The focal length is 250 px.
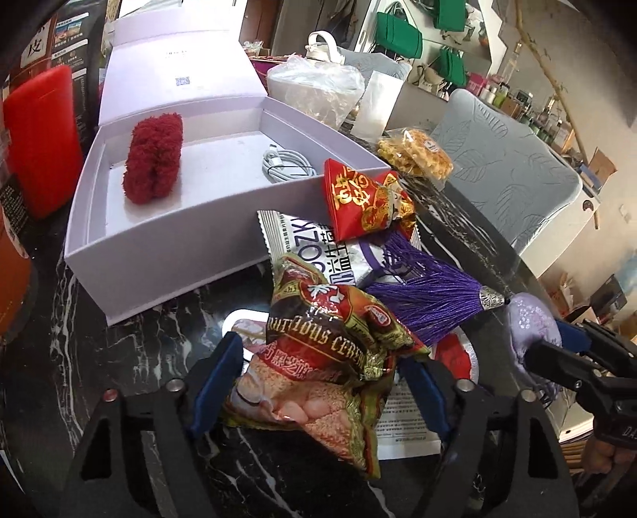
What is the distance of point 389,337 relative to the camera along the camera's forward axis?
0.276 feet

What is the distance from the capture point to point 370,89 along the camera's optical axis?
312 millimetres

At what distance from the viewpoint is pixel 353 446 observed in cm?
6.6

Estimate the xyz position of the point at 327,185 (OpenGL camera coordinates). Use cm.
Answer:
(0.6, 4.7, -13.2)

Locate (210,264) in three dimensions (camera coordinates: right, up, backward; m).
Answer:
(-0.062, 0.003, -0.133)

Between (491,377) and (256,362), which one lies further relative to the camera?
(491,377)

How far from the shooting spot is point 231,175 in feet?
0.702

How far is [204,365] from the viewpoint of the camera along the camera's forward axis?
80 millimetres

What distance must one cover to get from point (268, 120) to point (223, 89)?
0.077 m

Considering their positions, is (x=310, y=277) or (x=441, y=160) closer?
(x=310, y=277)

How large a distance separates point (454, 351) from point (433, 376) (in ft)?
0.260

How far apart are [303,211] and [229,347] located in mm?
93

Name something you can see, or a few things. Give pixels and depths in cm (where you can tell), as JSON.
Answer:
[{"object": "open white box", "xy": [223, 223], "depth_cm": 11.8}, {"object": "pouch", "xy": [532, 331]}, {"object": "silver packet", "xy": [319, 247], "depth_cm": 13.1}, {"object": "brown cereal packet", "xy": [323, 359], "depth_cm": 7.3}, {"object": "coiled white cable", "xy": [285, 167]}, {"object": "red canister", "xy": [38, 136]}]

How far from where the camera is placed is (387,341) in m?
0.085

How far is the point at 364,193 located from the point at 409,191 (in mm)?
194

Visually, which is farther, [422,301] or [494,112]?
[494,112]

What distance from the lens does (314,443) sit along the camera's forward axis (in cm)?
9.8

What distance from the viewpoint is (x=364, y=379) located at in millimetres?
82
